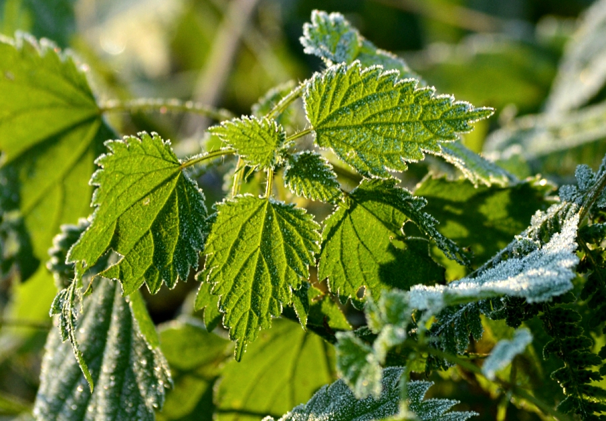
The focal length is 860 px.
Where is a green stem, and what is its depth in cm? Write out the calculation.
Pixel: (165, 108)
Endpoints: (102, 104), (232, 114)
Size in the image = √((232 − 102)² + (114 − 104)²) = 130 px
True size ≈ 3.5 cm
Depth = focal length × true size / size in the image = 860 × 3.5 / 130 = 23.2 cm
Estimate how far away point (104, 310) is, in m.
0.201
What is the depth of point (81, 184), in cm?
23.5
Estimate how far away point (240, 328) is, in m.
0.172
